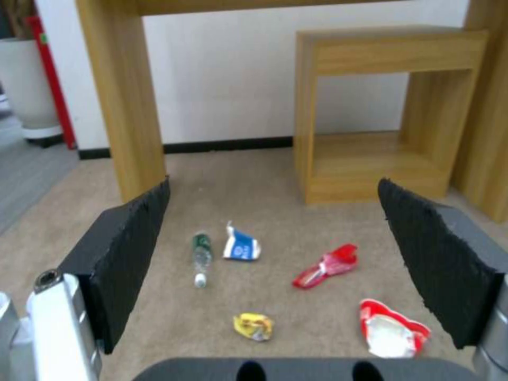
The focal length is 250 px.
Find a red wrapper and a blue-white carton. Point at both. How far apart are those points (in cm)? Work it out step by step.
Red wrapper: pixel (327, 264), depth ≈ 76.9 cm
Blue-white carton: pixel (241, 247), depth ≈ 83.6 cm
Offset in the image plane ≈ 26.7 cm
Depth offset = 83.6 - 76.9 = 6.7 cm
Total distance = √(offset in the image plane² + depth offset²) = √(26.7² + 6.7²) = 27.5 cm
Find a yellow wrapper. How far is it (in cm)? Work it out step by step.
Position in the image: (254, 325)
Opposite edges: (233, 327), (272, 327)
Size in pixels = 272 - 233 = 39 px
Physical size ≈ 10.1 cm
Distance from the camera = focal length × physical size / size in pixels = 250 × 10.1 / 39 = 64.7 cm
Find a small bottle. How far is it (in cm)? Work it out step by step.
Position in the image: (201, 257)
Opposite edges: (193, 260), (212, 259)
Size in pixels = √((212 - 193)² + (260 - 259)²) = 19 px
Physical size ≈ 6.1 cm
Distance from the camera = focal length × physical size / size in pixels = 250 × 6.1 / 19 = 80.3 cm
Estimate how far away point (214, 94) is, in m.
1.383
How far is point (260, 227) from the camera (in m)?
0.962
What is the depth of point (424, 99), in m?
1.116
